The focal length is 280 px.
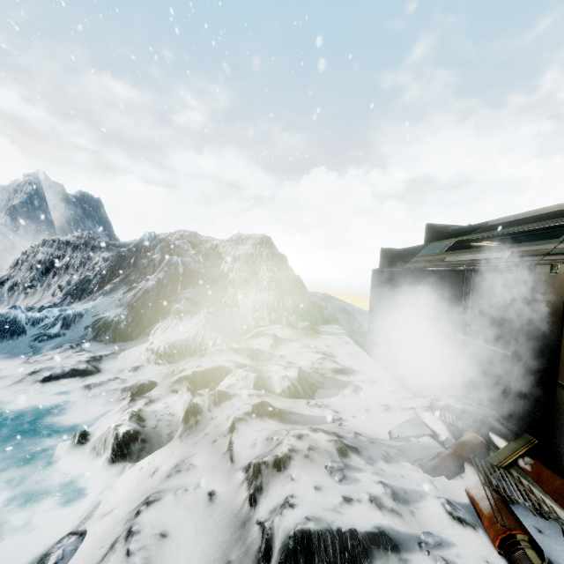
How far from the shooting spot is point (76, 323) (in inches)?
452

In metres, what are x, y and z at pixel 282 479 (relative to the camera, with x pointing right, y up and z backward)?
(0.00, -2.23, -3.18)

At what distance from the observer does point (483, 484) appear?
125 inches

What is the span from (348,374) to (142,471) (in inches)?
192

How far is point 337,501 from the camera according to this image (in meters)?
2.86

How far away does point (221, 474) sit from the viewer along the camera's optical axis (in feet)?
12.3

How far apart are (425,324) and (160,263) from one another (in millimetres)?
13525

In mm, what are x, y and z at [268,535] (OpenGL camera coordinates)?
(-125, -2318, -2580)

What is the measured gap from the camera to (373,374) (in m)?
7.41

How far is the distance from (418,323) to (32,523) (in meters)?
8.40

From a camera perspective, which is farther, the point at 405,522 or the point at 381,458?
the point at 381,458

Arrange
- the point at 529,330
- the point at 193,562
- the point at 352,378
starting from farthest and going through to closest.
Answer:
1. the point at 352,378
2. the point at 529,330
3. the point at 193,562

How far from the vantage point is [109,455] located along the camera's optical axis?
4773mm

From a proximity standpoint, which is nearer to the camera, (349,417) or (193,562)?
(193,562)

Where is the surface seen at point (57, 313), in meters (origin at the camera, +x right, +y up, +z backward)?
(-9.30, -1.30, -11.69)

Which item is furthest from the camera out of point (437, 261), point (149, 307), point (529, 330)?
point (149, 307)

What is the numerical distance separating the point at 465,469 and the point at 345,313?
13.7 metres

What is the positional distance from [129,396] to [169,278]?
27.8ft

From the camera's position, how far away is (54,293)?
54.2 feet

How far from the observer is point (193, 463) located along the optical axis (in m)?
4.09

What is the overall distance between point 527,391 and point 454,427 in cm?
127

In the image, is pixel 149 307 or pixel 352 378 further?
pixel 149 307

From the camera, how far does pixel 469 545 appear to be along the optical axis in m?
2.69
